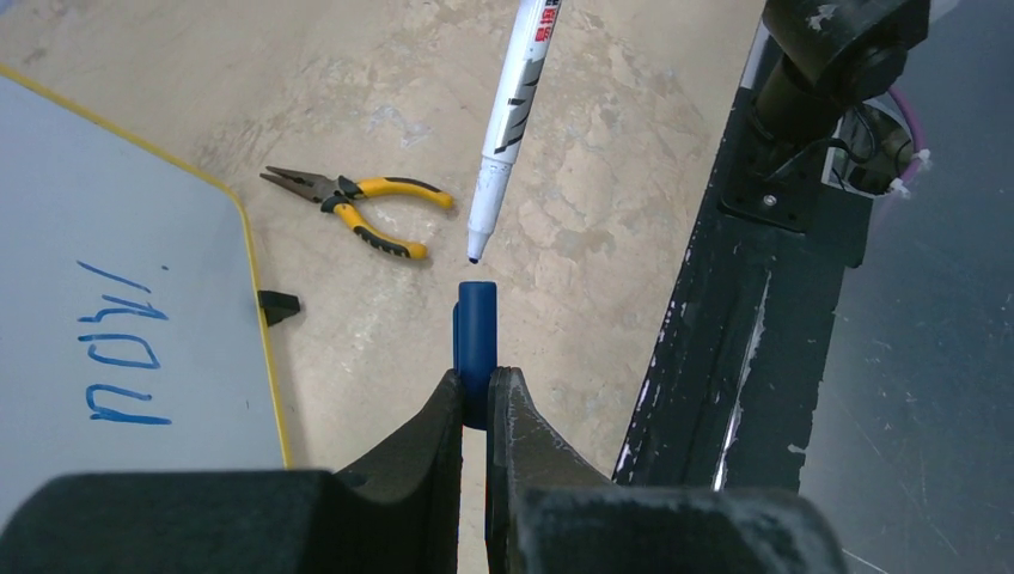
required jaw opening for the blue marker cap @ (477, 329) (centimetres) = 1.2
